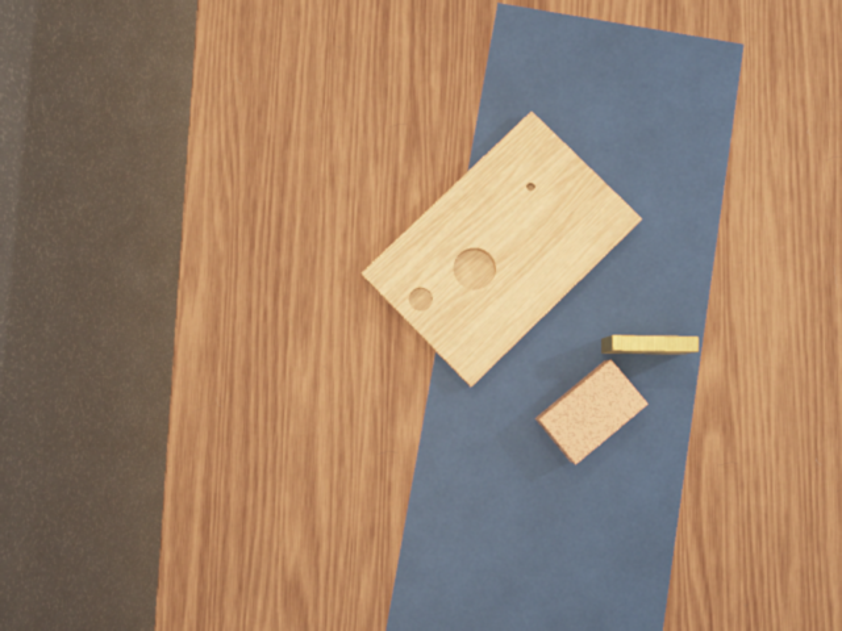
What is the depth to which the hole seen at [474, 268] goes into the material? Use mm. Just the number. 13
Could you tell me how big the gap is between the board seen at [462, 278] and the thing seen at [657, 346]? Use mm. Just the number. 51
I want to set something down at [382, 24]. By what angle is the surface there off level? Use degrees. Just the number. 0
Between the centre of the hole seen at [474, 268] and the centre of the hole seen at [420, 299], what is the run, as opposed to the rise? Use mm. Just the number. 56
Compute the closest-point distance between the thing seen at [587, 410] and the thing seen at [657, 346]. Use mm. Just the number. 7
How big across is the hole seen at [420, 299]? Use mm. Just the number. 21
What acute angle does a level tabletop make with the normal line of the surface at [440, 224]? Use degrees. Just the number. 90
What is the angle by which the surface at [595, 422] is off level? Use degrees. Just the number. 0
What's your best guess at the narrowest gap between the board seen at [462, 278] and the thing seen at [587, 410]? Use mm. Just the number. 60
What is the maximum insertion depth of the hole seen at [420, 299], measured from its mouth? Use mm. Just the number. 9
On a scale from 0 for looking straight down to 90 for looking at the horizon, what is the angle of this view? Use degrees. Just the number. 6
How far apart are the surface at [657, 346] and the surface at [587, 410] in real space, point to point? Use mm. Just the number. 81
